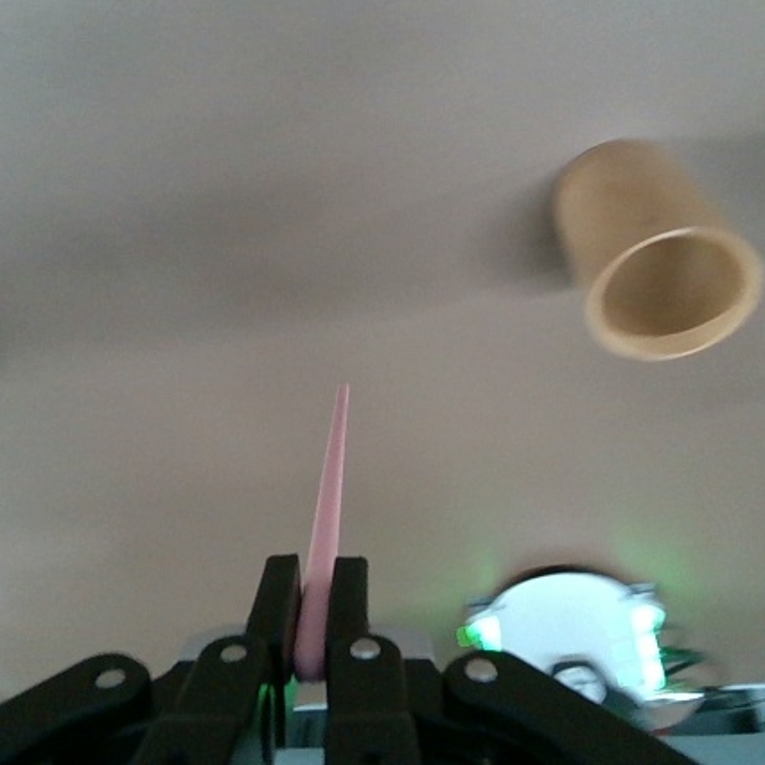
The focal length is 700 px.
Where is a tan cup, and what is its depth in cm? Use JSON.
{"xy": [672, 281], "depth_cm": 41.4}
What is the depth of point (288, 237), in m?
0.492
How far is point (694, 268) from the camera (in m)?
0.402
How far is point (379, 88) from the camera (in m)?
0.428
